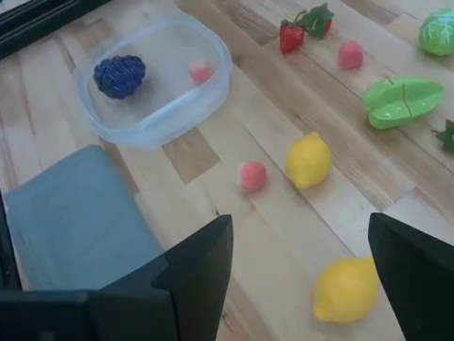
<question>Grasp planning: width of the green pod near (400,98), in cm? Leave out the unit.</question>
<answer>4.4</answer>
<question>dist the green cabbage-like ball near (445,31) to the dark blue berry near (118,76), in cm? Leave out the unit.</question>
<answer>36.4</answer>
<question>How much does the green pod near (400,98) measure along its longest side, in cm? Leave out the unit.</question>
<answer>7.7</answer>
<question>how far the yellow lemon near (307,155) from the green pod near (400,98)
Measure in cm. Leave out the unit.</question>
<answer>10.6</answer>
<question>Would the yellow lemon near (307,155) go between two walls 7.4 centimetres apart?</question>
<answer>Yes.</answer>
